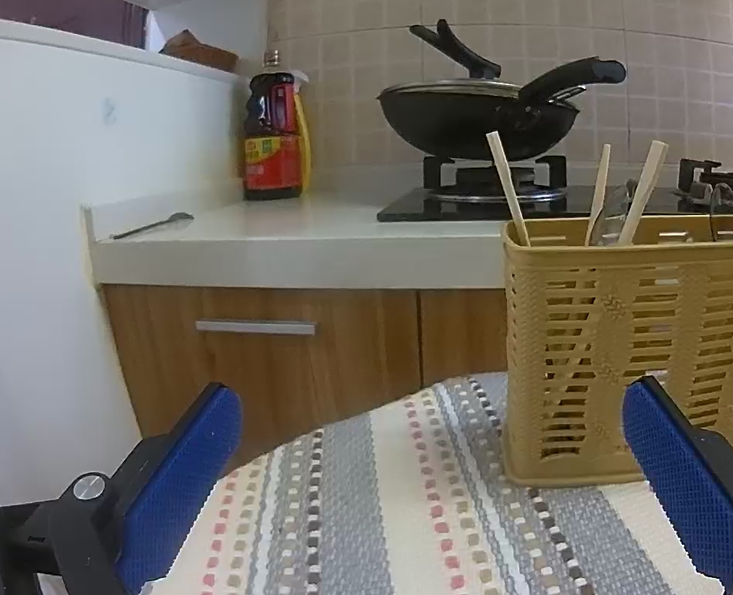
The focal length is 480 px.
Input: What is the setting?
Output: It is a kitchen with a counter and a gas stove.
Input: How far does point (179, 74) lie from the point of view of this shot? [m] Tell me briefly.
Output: Maybe 0.666 meters.
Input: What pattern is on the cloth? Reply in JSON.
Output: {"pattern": "stripes"}
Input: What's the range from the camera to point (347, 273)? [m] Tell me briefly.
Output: Approximately 0.450 meters.
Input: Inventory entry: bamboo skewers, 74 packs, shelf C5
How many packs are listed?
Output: 74 packs
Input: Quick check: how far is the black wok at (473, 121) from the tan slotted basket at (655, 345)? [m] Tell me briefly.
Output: My estimate is 0.452 meters.
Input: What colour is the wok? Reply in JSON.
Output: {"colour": "black"}
